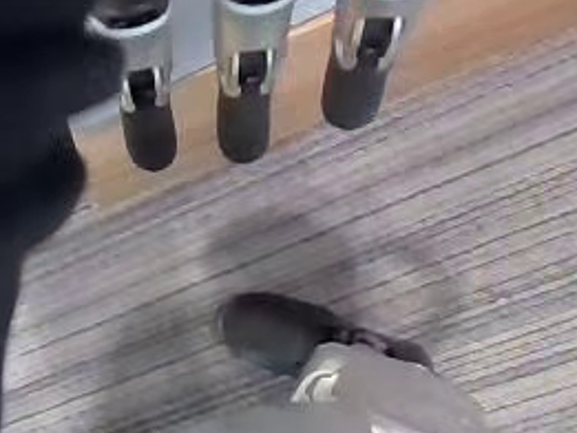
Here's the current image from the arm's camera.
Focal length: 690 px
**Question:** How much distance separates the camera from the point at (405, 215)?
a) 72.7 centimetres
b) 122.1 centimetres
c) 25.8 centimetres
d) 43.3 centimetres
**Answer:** a) 72.7 centimetres

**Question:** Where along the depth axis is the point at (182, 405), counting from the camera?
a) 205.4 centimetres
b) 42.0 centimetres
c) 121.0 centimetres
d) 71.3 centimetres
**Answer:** d) 71.3 centimetres

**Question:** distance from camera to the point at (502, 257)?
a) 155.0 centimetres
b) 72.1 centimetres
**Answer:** b) 72.1 centimetres

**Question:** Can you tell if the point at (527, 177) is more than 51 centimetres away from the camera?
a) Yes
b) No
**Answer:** a) Yes

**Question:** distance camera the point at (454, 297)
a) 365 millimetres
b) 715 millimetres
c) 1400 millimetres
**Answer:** b) 715 millimetres

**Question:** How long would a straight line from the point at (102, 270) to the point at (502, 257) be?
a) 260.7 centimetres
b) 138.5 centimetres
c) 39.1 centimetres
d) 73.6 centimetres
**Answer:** c) 39.1 centimetres

